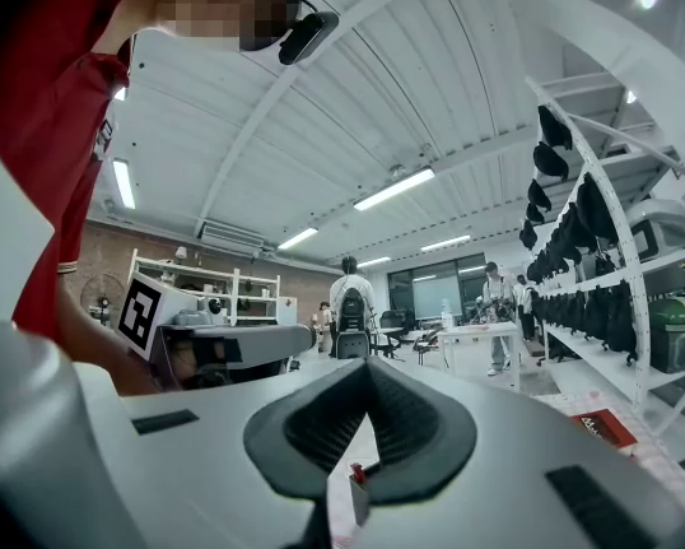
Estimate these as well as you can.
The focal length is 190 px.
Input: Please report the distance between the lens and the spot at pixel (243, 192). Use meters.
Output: Maybe 2.89 meters.
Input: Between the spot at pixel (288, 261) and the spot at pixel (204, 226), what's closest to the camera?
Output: the spot at pixel (204, 226)
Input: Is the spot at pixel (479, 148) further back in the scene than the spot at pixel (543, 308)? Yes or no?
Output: yes
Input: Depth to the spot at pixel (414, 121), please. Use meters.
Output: 1.63 meters or so.
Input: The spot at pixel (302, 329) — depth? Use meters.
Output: 0.16 meters, roughly.
